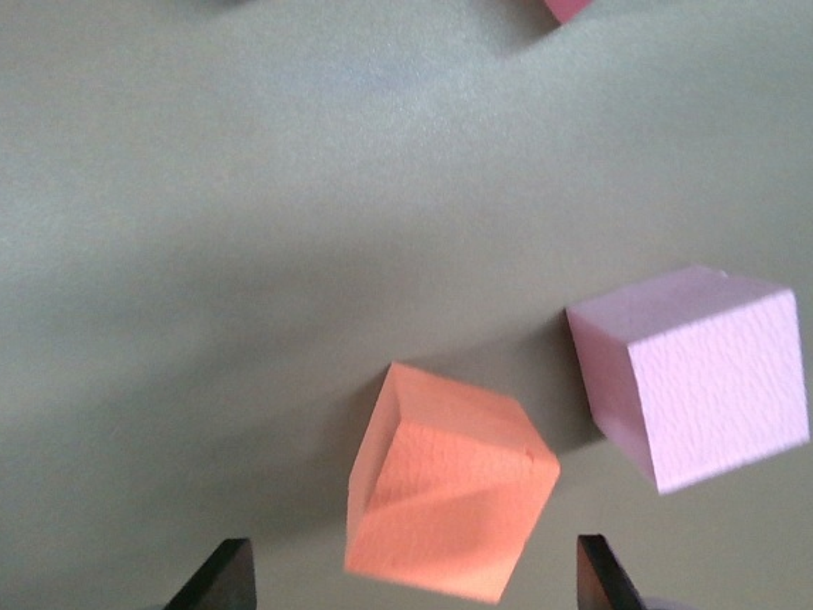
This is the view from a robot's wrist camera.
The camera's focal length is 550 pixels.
Which direction should the gripper move sideways to line up with the pink block at pixel (694, 373)? right
To be placed on the orange block at pixel (449, 487), does the pink block at pixel (694, 373) have to go down or up in the frame? down
Taking the orange block at pixel (449, 487) as the fixed target, in which direction, right or left, must the pink block at pixel (694, 373) travel within the frame? left
